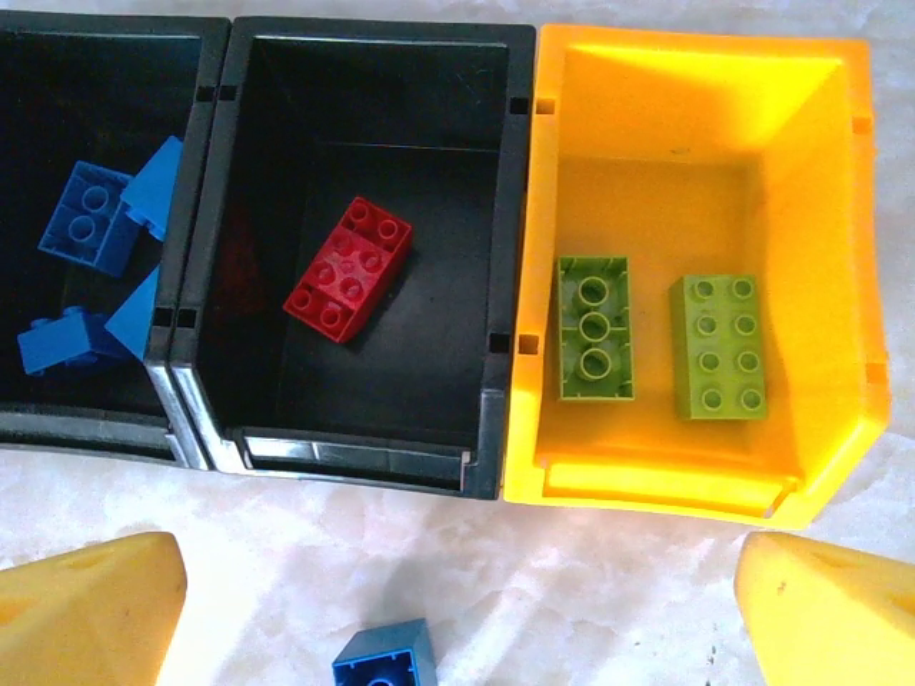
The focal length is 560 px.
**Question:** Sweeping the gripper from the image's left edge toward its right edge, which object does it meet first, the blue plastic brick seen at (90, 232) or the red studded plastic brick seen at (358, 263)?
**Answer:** The blue plastic brick

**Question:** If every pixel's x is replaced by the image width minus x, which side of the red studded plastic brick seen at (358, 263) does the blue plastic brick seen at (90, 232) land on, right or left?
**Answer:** Right

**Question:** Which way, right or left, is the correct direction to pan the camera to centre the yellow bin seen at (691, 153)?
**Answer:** Right

